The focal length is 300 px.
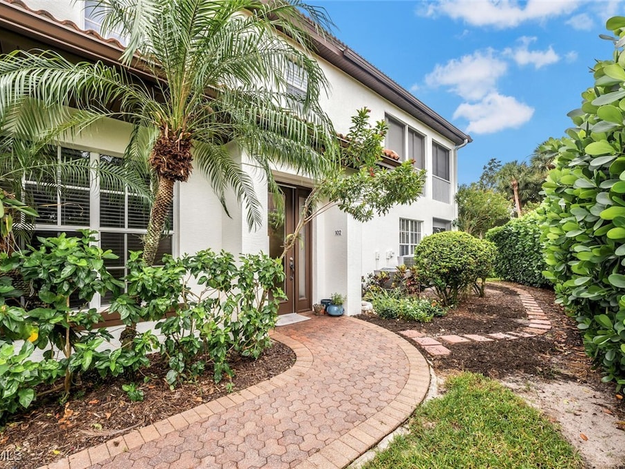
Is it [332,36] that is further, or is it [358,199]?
[358,199]

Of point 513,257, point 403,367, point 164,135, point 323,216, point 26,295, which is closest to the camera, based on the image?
point 26,295

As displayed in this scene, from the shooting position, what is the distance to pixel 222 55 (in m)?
3.61

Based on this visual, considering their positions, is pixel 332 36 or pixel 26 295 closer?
pixel 26 295

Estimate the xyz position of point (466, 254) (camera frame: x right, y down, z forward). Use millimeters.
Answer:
(3723, 486, 7545)

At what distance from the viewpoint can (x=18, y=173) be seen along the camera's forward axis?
3379 mm

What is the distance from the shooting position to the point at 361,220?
6.11m

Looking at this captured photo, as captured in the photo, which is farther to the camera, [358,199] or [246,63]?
[358,199]

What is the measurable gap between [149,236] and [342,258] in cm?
480

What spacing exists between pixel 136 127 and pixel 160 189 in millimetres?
1089

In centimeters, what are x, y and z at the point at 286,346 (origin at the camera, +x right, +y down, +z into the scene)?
(-45, 193, 518)

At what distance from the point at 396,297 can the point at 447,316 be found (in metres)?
1.29

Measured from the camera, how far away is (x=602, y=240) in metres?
2.96

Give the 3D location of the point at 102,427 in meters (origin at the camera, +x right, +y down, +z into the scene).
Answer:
(-2.01, 1.84, 2.80)

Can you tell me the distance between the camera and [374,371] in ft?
14.1

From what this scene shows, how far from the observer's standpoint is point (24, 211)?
2.60 meters

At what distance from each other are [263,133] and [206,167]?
1.41m

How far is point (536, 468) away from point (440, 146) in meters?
15.3

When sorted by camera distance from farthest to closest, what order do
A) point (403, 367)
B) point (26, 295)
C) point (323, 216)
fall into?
point (323, 216) → point (403, 367) → point (26, 295)

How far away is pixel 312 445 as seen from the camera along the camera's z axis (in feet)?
8.91

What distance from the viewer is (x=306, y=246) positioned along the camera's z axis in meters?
7.88

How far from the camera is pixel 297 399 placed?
3.50m

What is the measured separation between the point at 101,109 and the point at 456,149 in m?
16.6
